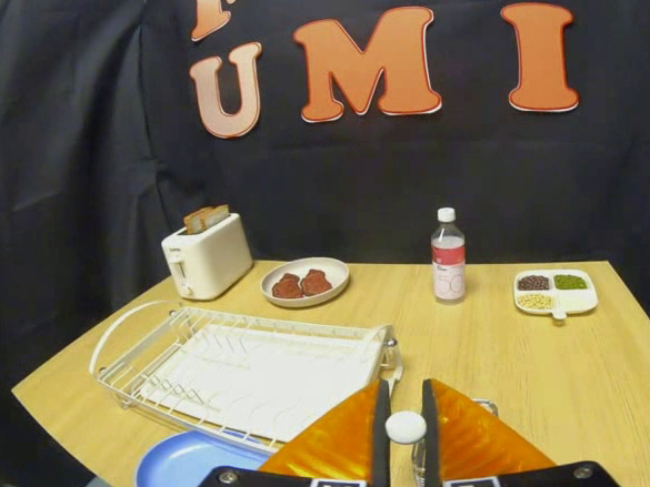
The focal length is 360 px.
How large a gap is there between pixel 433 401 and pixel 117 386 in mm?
578

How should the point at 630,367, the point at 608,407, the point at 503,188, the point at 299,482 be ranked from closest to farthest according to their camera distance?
the point at 299,482
the point at 608,407
the point at 630,367
the point at 503,188

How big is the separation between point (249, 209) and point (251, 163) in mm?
157

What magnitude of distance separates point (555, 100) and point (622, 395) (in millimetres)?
652

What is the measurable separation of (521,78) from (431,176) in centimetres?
32.8

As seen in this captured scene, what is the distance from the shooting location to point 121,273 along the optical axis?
109.9cm

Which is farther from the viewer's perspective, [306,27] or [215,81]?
[215,81]

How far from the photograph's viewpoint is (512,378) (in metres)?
0.392

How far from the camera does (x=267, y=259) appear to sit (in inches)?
43.69

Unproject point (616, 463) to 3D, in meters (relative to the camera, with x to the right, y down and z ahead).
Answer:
(0.273, 0.268, 0.209)

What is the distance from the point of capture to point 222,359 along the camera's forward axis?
544mm

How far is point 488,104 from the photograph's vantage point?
65.9cm

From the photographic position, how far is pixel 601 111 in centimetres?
54.7

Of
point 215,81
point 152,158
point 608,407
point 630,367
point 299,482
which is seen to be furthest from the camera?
point 152,158

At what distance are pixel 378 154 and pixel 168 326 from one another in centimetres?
61.3

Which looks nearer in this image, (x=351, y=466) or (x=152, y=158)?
(x=351, y=466)

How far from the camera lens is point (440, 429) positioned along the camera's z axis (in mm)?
97

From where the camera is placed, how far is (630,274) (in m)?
0.635

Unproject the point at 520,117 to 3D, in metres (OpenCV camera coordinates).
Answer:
(0.396, -0.308, 0.637)

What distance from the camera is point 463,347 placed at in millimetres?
480

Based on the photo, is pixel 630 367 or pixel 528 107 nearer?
pixel 630 367

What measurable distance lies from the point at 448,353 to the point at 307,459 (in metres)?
0.444

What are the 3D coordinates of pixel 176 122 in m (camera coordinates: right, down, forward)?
(-0.518, -0.447, 1.087)
